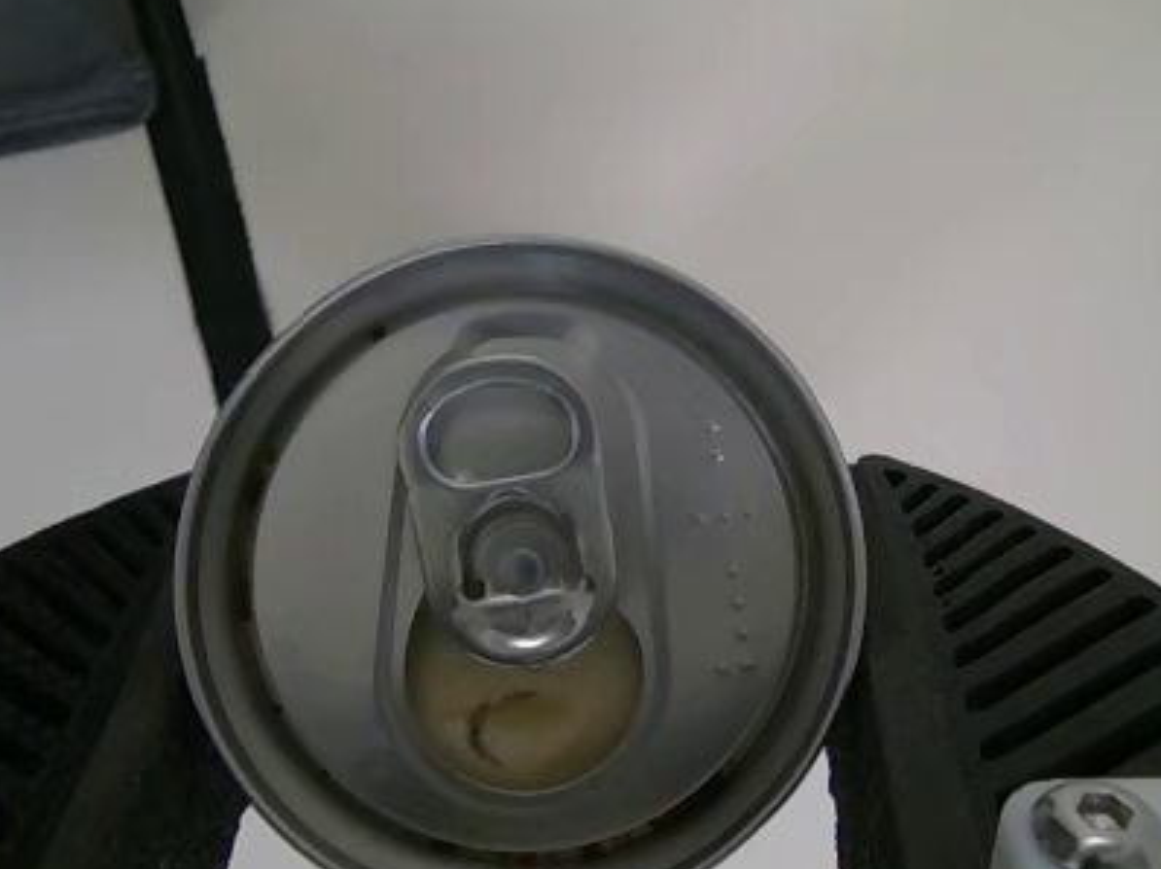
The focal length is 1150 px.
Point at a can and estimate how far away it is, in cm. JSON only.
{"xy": [523, 538], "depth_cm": 8.8}
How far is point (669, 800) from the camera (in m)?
0.089
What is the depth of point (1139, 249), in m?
0.305
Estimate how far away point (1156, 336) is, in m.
0.303
